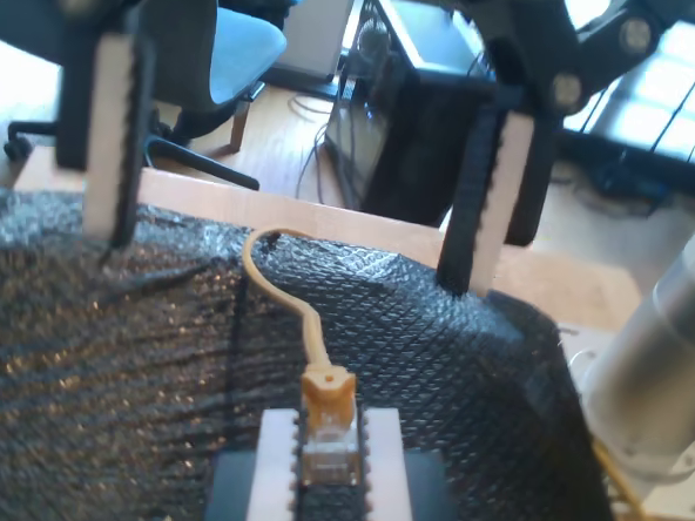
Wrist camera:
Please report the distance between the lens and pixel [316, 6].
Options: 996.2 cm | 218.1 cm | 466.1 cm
218.1 cm
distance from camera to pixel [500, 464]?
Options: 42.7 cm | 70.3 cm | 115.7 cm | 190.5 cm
42.7 cm
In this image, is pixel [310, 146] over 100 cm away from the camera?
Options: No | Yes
Yes
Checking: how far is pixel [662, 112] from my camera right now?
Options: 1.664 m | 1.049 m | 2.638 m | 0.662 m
2.638 m
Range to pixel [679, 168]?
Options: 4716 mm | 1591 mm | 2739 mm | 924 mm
2739 mm
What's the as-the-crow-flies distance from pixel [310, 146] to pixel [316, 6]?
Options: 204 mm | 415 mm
415 mm
